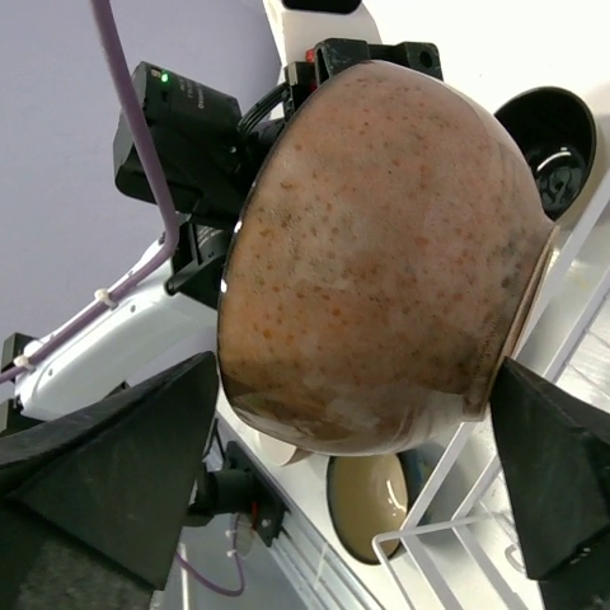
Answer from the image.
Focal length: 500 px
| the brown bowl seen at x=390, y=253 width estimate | 76 mm |
